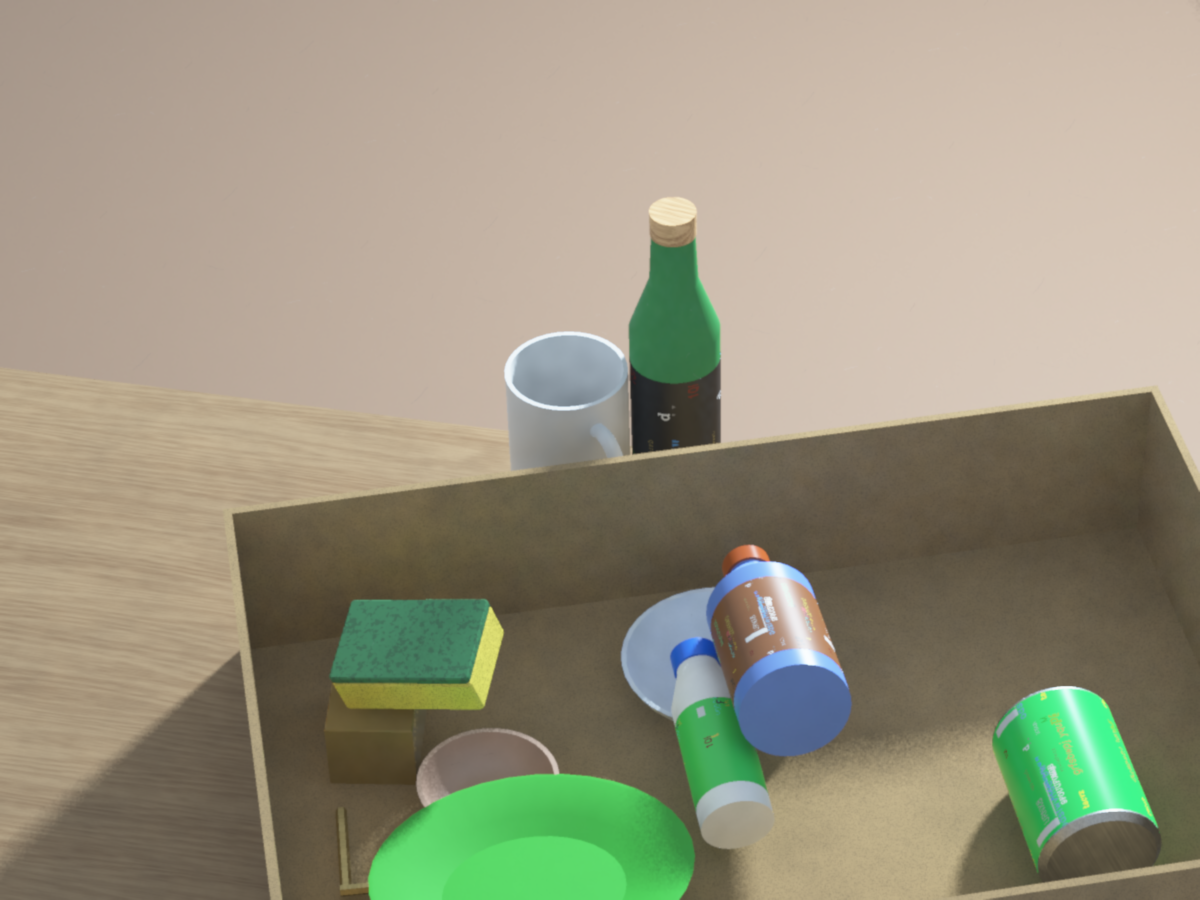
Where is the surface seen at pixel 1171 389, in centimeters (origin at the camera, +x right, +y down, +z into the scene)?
(63.0, -6.7, 352.4)

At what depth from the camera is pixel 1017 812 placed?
1.883 metres

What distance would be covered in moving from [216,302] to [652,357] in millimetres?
1698

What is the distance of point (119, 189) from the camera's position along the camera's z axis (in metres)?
3.864

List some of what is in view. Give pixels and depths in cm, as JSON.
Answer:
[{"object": "can", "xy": [1074, 786], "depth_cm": 184.7}]

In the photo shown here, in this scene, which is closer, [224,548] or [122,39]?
[224,548]

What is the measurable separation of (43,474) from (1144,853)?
808 mm

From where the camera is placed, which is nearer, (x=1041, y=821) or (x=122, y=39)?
(x=1041, y=821)

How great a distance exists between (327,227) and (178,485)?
163.6 cm

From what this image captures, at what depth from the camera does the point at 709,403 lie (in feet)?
6.875

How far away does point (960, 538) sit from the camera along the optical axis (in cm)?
210.0

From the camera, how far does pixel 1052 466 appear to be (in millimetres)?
2073

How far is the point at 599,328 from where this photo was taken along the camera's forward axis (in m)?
3.634

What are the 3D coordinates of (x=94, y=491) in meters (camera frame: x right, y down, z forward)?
(-0.345, 0.028, 2.182)

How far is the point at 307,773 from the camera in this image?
6.467 feet

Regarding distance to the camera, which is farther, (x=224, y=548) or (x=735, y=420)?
(x=735, y=420)

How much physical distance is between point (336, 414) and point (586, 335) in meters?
0.219

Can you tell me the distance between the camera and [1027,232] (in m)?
3.749
